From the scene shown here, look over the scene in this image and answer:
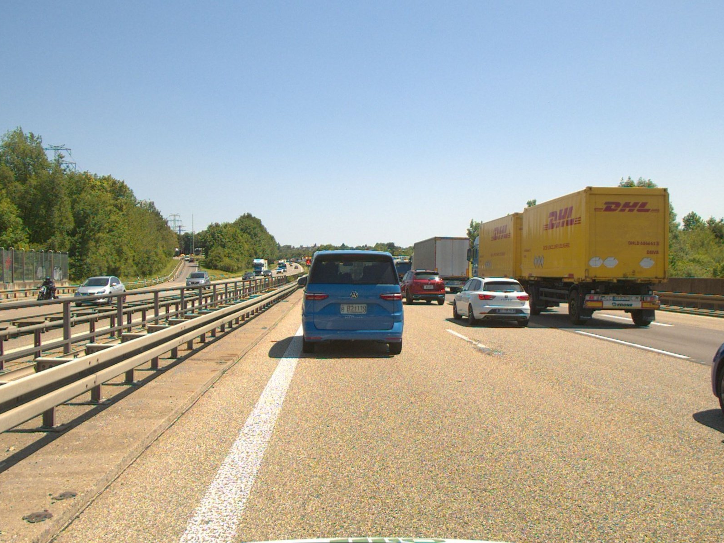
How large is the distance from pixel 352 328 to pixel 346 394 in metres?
3.78

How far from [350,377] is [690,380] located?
16.2 ft

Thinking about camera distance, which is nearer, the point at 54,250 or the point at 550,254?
the point at 550,254

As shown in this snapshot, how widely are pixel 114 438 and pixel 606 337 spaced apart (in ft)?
46.5

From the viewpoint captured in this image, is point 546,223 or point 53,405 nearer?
point 53,405

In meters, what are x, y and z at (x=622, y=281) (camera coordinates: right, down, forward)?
(8.07, 0.30, 22.73)

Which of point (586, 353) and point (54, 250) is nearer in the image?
point (586, 353)

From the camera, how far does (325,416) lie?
759 cm

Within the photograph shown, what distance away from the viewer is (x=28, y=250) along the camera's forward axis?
62.2 m

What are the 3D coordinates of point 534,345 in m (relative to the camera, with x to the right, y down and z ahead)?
(3.64, 1.50, 15.54)

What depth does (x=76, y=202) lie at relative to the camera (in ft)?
259

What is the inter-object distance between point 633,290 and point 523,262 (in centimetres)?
782

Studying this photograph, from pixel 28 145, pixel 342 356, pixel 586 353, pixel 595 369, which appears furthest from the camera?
pixel 28 145

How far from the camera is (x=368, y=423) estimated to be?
23.8 ft

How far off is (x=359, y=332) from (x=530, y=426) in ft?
18.4

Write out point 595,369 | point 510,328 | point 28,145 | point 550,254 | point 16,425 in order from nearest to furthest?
point 16,425, point 595,369, point 510,328, point 550,254, point 28,145

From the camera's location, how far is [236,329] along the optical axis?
58.0 feet

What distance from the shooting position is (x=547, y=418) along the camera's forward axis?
25.2ft

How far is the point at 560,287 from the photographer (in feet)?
88.6

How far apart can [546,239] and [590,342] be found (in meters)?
10.2

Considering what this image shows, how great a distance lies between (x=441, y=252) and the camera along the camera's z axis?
2110 inches

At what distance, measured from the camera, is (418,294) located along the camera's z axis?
34838 millimetres

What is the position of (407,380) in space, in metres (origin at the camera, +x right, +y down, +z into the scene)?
(0.64, 1.44, 10.17)
